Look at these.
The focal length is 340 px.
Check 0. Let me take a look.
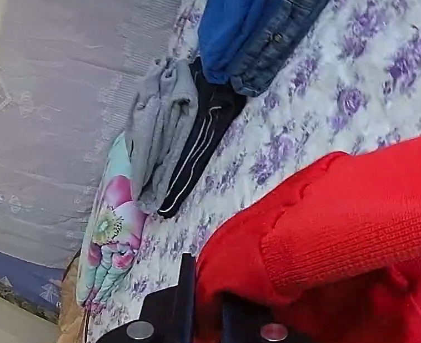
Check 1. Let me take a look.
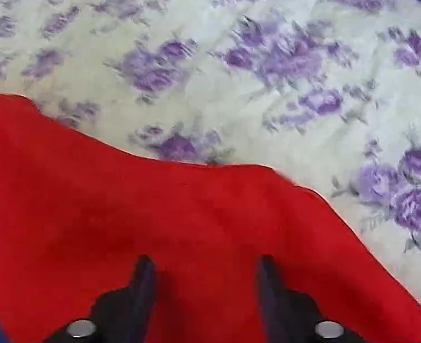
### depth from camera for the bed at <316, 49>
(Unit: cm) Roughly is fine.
19 cm

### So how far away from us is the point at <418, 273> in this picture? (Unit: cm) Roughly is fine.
11 cm

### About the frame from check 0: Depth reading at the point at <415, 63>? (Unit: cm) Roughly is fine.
19 cm

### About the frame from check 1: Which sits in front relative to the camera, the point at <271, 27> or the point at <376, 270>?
The point at <376, 270>

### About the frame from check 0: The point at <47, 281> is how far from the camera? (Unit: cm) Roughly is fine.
160 cm

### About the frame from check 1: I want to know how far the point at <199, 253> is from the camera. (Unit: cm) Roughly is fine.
13 cm

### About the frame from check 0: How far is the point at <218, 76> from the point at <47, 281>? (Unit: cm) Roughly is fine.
160 cm

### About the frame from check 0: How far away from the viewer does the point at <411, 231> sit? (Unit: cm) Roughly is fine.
8 cm

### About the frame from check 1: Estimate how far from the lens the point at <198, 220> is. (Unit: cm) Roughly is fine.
14 cm

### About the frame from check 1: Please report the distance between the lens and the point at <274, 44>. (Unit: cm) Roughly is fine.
20 cm

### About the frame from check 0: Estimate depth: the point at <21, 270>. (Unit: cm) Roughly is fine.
160 cm

